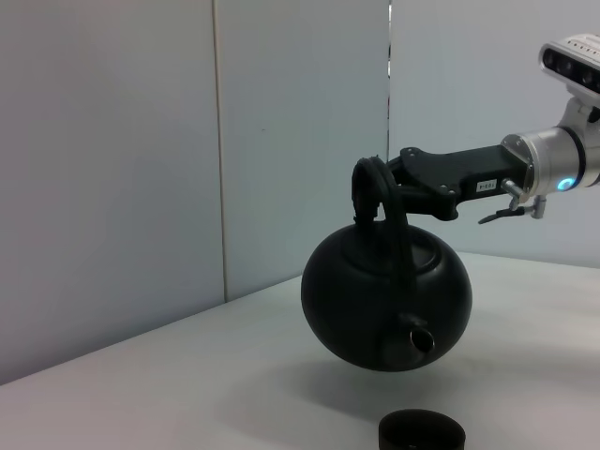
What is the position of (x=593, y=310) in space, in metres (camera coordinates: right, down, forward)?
(0.338, 0.094, 0.650)

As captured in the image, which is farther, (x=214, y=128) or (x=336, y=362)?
(x=214, y=128)

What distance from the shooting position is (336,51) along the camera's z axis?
843mm

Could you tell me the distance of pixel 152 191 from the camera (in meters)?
0.607

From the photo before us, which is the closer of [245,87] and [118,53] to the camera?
[118,53]

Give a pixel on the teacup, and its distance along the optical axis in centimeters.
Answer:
[421,431], 37.6 centimeters

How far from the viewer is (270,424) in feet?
1.369

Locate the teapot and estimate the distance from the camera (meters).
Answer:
(386,300), 0.376 meters

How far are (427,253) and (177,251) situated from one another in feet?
1.098

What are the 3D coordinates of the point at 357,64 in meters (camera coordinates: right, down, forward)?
(0.099, -0.254, 0.891)

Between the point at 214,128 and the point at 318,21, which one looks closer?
the point at 214,128

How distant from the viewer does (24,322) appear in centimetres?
51.5

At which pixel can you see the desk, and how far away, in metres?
[187, 375], 0.504 metres

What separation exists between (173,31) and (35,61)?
16.0 cm

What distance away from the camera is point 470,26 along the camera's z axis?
0.884m

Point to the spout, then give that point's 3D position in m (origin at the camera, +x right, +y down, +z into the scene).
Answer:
[415,336], at (0.077, 0.069, 0.363)

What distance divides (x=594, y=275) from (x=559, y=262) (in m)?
0.075

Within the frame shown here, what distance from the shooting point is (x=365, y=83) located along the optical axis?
91.4 cm

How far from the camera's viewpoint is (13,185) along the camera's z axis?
1.620 ft

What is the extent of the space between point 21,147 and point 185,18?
0.752 ft

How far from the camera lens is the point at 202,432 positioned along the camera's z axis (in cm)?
40.8
